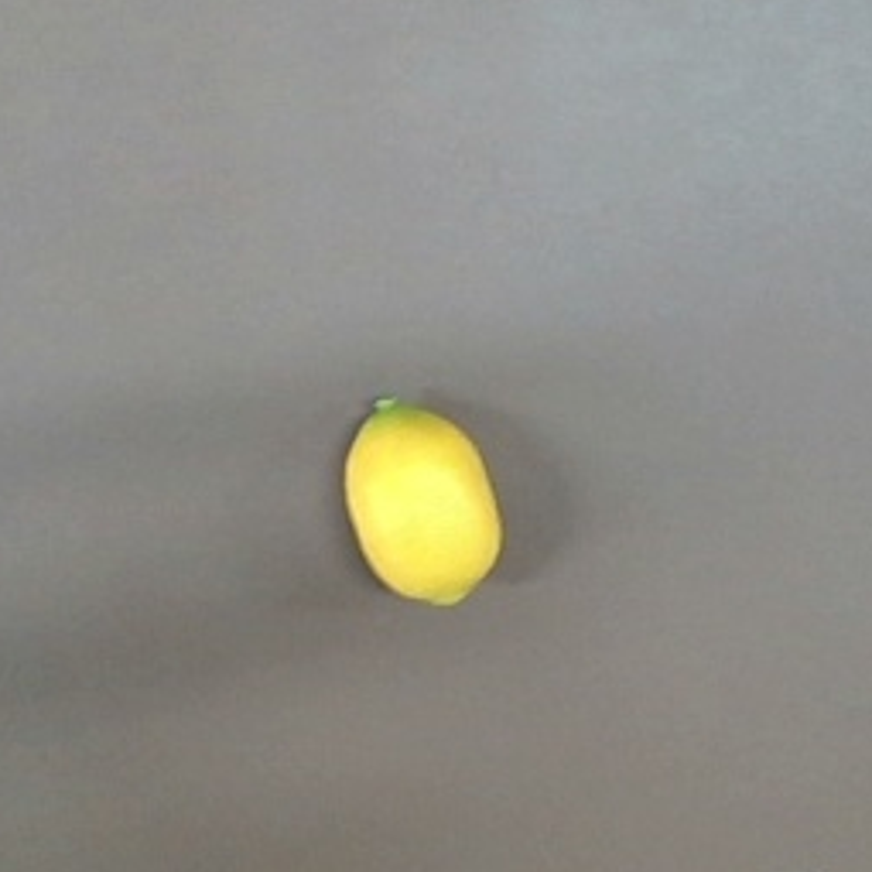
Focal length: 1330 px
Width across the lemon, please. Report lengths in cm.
5.9 centimeters
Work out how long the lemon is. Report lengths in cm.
9.3 centimeters
